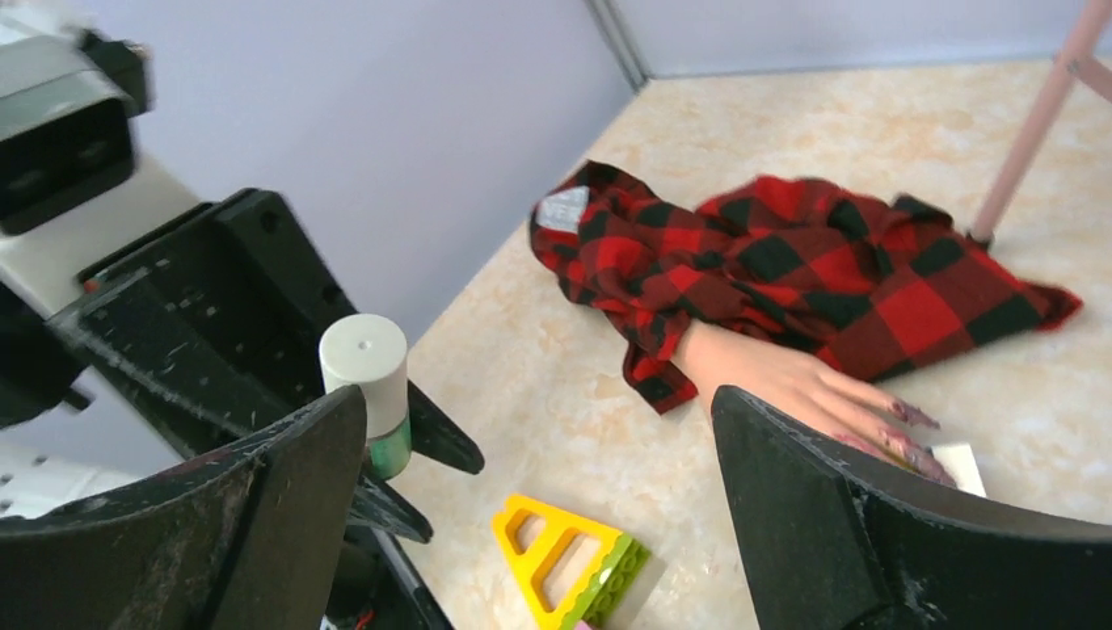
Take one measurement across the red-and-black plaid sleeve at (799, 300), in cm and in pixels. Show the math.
True size ~ 42.0 cm
Opposite edges: (559, 281), (1063, 321)
Size in pixels = sqrt((1063 - 559)**2 + (321 - 281)**2) = 506 px
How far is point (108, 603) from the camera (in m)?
0.061
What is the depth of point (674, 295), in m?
0.432
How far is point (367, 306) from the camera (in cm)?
78.4
